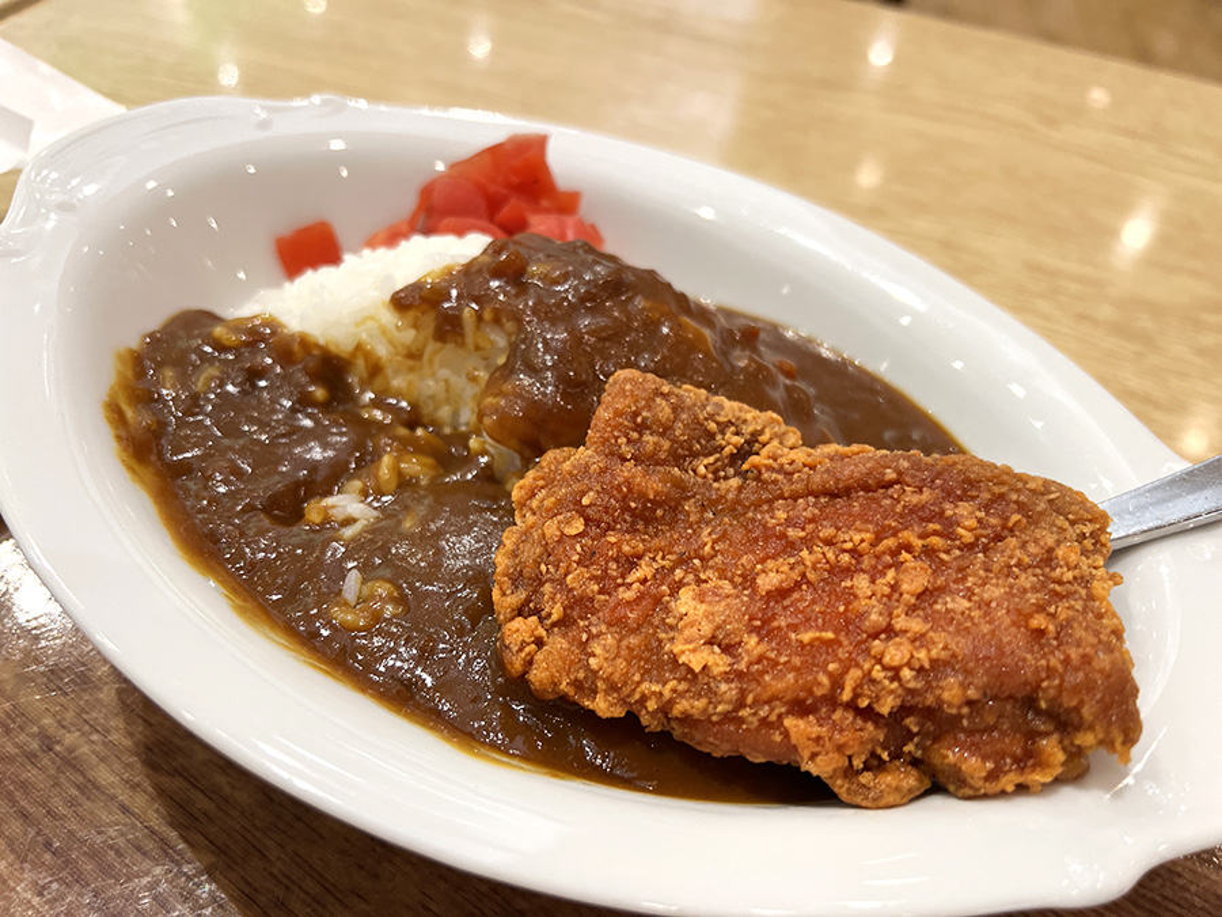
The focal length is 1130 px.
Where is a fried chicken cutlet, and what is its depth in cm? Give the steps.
Location: (819, 599)
Edge pixels: (509, 529), (1128, 675)
Size in the image = sqrt((1128 - 509)^2 + (675 - 529)^2) = 636 px
Physical size ≈ 12.0 cm
Distance from the camera = focal length * physical size / size in the image = 1130 * 12.0 / 636 = 21.3 cm
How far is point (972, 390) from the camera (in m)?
0.29
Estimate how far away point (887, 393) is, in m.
0.30
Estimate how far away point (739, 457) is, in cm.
24.4
